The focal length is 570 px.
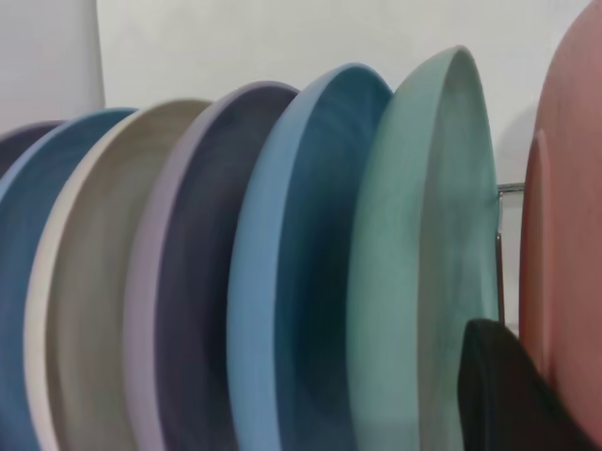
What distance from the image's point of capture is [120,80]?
1.303 ft

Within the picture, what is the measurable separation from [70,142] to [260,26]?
17.2 centimetres

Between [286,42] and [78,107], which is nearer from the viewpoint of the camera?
[286,42]

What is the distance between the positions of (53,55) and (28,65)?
21 millimetres

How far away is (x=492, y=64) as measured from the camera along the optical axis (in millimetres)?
319

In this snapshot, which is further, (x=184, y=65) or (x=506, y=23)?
(x=184, y=65)

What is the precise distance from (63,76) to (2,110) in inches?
2.21

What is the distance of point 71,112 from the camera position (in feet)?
1.349

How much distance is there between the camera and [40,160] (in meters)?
0.221

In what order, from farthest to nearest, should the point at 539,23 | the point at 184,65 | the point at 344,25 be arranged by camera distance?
the point at 184,65 > the point at 344,25 > the point at 539,23

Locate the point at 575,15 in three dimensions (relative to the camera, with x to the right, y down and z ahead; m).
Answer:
(0.140, -0.114, 0.303)

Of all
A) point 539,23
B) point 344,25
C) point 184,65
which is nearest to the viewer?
point 539,23

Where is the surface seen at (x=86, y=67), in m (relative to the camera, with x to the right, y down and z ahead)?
(-0.154, -0.115, 0.405)

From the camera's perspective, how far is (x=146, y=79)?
1.283 ft

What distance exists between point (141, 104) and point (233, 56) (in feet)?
0.244

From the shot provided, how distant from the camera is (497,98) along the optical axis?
320 millimetres

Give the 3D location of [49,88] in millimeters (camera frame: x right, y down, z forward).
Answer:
(-184, -103, 415)

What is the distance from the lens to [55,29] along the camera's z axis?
410 millimetres

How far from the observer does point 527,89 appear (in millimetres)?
314

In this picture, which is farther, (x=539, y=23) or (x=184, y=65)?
(x=184, y=65)

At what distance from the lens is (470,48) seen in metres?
0.321

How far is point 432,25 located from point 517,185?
102 mm

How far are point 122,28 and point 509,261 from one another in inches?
11.50
